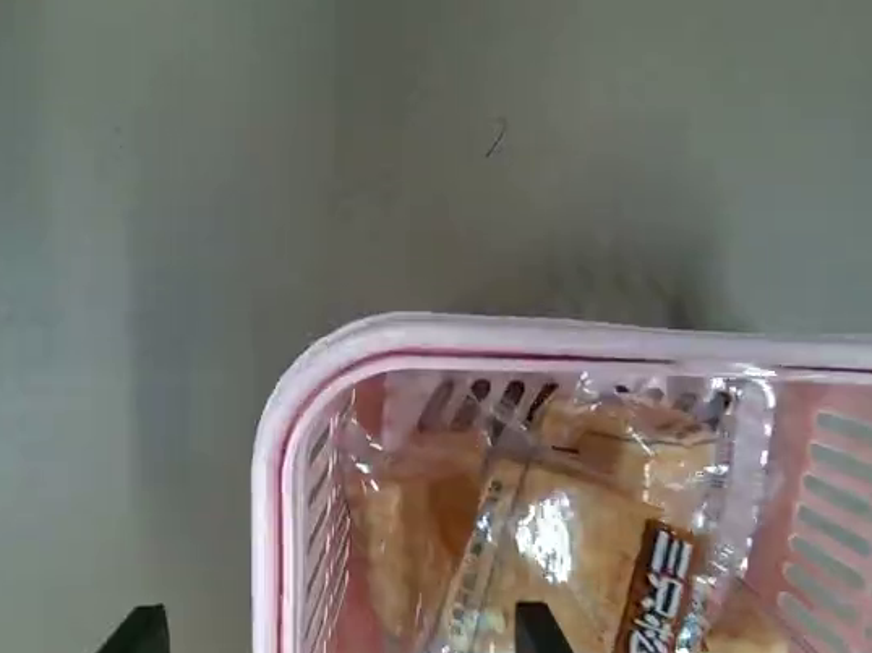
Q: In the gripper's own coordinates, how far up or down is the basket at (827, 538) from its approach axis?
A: down 0.031 metres
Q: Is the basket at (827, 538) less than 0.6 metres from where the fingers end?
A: yes
